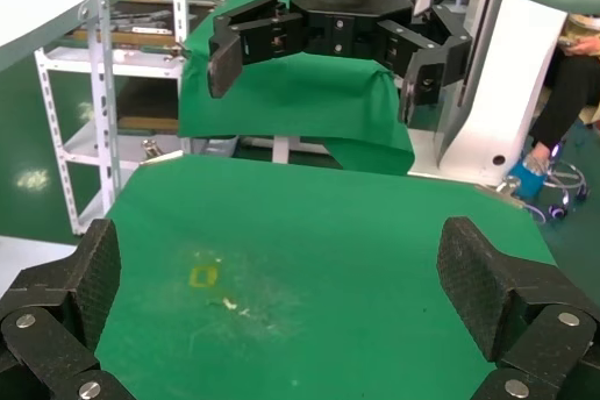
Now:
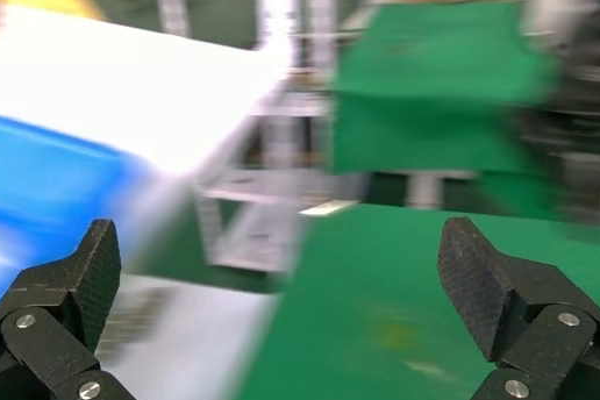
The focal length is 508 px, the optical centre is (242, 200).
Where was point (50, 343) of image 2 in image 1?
on the gripper
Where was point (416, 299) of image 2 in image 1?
[231, 242]
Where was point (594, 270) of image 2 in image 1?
[396, 216]
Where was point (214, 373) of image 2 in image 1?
hidden
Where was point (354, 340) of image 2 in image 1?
[161, 280]
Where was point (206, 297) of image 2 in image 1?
[28, 249]
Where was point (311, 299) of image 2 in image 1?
hidden
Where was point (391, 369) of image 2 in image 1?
[193, 306]
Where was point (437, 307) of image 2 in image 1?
[249, 249]
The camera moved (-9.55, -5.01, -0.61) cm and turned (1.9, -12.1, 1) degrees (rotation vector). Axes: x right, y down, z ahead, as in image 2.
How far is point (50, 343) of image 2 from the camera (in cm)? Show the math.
In image 1: it moves with the camera, so can't triangulate
Estimated depth ≈ 10.0 cm
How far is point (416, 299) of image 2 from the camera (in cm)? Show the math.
In image 1: (231, 242)
Lens distortion: small
With the camera's turn undone = (231, 242) rotated by (-1.9, 12.1, -1) degrees = (341, 259)
Shift in x = 341 - 416 = -75 px
Pixels from centre = 341 - 242 = 99 px
Depth = (focal length * move right - pixels from centre * move ahead) / shift = (508 * (-9.55) - 99 * (-0.61)) / (-75) = (-4851.4 - (-60.39)) / (-75) = -4791.01 / (-75) = 63.9 cm
